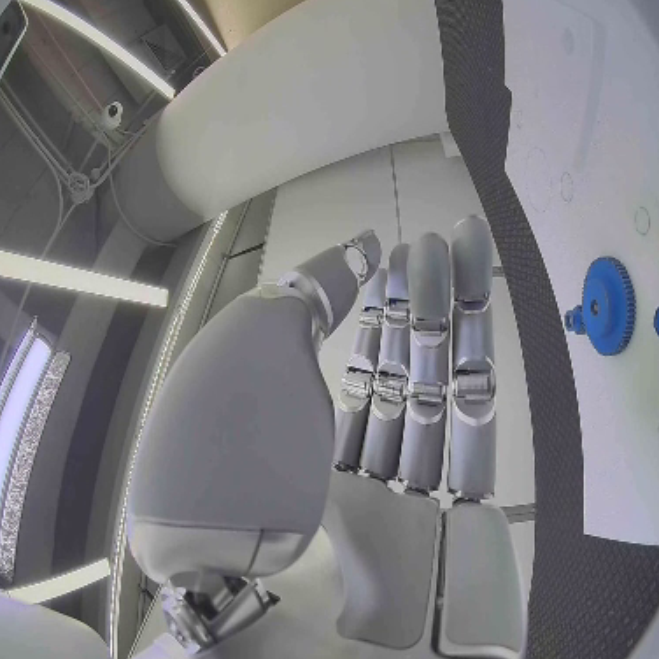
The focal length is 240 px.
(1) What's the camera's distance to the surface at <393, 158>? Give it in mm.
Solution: 1443 mm
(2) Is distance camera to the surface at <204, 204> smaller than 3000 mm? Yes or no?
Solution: yes
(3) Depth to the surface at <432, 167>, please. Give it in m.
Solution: 1.309 m
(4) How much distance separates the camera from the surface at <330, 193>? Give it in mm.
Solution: 1492 mm
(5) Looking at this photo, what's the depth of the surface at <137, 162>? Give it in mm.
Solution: 1212 mm
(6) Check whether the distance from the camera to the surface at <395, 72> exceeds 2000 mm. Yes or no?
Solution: no
